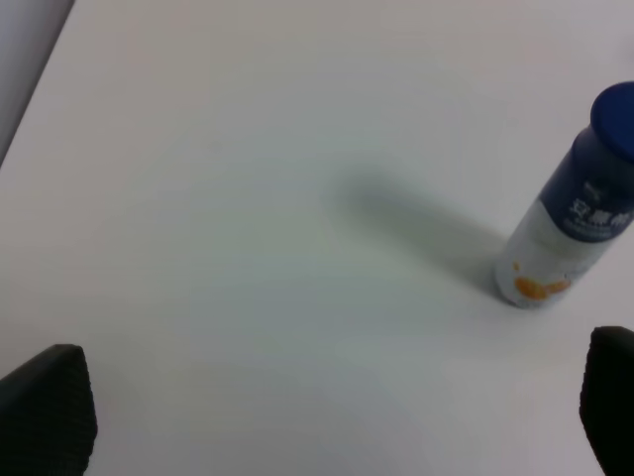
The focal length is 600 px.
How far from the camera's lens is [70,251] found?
42.4 centimetres

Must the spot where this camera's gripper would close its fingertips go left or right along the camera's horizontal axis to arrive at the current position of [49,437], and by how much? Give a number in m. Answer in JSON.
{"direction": "left", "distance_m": 0.049}

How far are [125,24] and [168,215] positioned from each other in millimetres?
206

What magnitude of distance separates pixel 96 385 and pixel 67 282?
77 mm

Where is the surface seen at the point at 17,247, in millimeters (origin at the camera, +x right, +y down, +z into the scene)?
(-210, 6, 424)

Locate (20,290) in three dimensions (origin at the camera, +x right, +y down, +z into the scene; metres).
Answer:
(-0.201, 0.034, 0.409)

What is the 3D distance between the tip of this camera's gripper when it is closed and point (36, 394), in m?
0.054

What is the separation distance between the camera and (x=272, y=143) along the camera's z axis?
475mm

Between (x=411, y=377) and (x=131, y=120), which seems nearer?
(x=411, y=377)

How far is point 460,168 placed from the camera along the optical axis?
46.7 cm

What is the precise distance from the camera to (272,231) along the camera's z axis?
43.6cm

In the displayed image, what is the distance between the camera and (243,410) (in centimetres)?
37.4

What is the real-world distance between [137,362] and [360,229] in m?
0.176

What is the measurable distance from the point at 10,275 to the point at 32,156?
0.100 metres

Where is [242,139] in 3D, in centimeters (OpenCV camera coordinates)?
(-6.1, -7.9, 47.6)

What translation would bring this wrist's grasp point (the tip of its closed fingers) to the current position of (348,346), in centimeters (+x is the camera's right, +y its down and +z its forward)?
(1.5, 4.2, 27.5)

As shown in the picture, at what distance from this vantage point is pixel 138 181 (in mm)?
453

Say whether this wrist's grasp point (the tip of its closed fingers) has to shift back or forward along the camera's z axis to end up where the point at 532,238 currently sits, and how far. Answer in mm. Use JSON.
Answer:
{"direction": "forward", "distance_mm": 235}

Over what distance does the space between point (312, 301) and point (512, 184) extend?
180mm

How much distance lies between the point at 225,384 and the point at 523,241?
204 millimetres

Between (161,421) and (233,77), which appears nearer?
(161,421)

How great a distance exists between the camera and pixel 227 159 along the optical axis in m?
0.466

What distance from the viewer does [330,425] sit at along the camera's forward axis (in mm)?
371

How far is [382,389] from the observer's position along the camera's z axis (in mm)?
383
